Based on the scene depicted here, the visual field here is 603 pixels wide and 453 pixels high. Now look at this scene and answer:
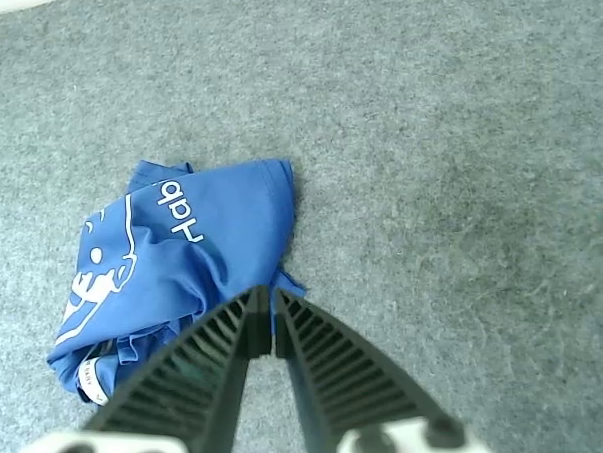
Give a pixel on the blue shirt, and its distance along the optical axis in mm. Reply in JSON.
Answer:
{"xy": [178, 263], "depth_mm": 304}

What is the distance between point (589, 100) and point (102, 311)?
14.57 inches

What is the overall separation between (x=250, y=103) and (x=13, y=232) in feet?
0.78

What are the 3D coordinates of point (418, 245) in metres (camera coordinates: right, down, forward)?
(0.083, 0.013, 0.320)

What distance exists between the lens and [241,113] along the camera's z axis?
1.242ft

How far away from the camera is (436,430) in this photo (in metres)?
0.08

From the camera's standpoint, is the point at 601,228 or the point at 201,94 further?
the point at 201,94

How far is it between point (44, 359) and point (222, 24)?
0.32 m

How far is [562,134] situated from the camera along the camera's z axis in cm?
31.9

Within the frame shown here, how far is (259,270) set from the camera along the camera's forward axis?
0.31m

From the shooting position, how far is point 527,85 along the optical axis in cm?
33.3

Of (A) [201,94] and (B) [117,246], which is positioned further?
(A) [201,94]

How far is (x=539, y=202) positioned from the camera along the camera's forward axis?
1.017ft

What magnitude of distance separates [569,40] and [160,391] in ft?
1.23

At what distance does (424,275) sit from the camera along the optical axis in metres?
0.31

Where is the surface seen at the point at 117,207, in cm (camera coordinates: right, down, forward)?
(-13.5, -1.4, 33.1)

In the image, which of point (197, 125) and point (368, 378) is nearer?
point (368, 378)

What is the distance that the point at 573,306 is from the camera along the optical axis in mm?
289
